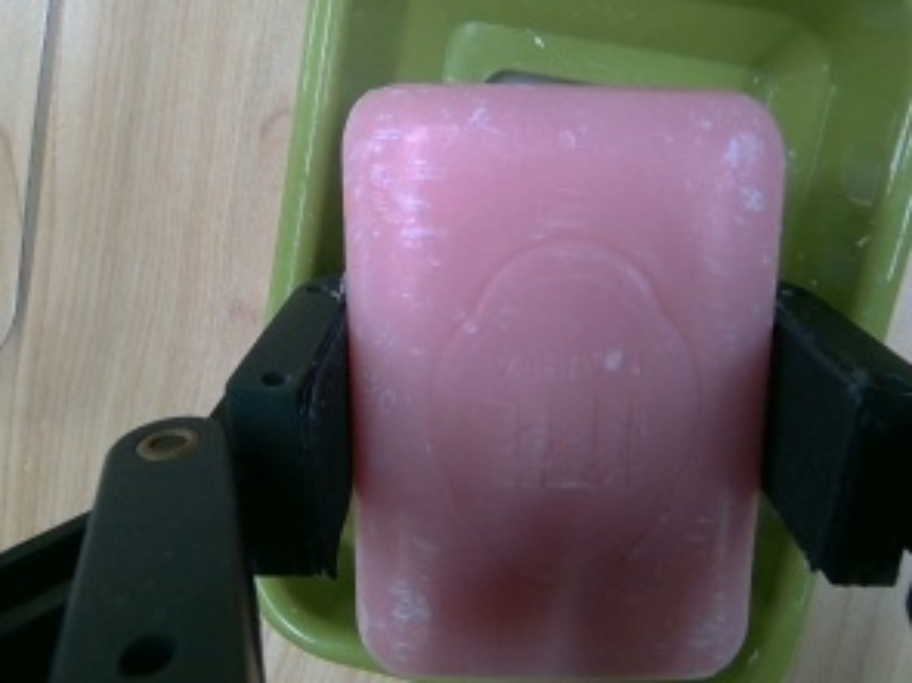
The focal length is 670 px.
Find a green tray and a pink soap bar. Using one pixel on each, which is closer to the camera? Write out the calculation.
Green tray: pixel (814, 26), depth ≈ 10.4 cm
Pink soap bar: pixel (564, 208), depth ≈ 6.9 cm
Comparison: 6.9 < 10.4
Closer: pink soap bar
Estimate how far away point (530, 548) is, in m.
0.08
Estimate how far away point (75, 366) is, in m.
0.15
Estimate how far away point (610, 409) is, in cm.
7.2
